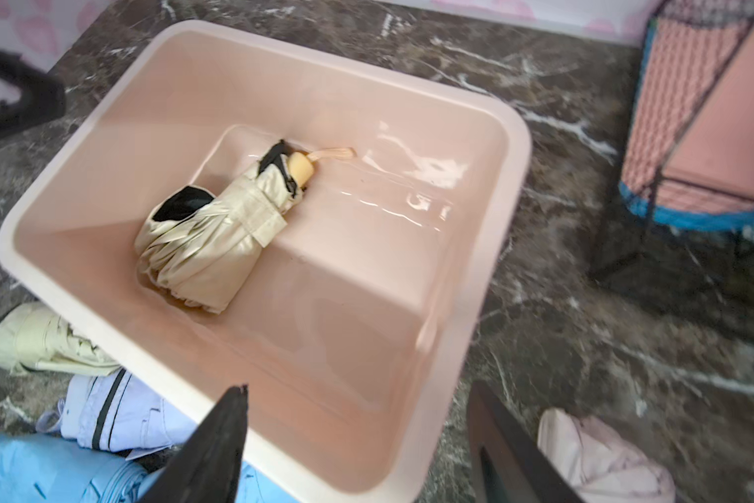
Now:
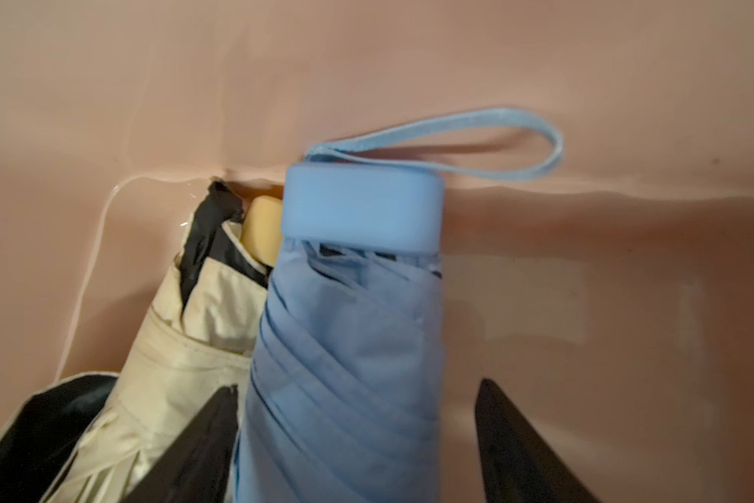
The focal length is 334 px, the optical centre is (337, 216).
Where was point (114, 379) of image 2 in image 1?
[218, 196]
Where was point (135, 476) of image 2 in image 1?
[225, 221]
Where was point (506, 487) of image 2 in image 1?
on the gripper
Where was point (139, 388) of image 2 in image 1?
[232, 196]
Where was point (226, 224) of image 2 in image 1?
[282, 155]
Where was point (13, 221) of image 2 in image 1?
[202, 125]
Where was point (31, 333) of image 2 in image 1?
[189, 169]
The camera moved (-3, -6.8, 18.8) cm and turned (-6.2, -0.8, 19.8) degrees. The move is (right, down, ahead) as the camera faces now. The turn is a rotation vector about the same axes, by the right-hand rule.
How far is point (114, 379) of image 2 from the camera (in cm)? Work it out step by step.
Match in image 1: (218, 196)
Lens distortion: small, but non-square pixels can throw off triangulation
Depth by eye ≈ 12.2 cm
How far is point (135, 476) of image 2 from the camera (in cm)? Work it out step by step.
Match in image 1: (225, 221)
Lens distortion: small, but non-square pixels can throw off triangulation
Depth by eye ≈ 10.0 cm
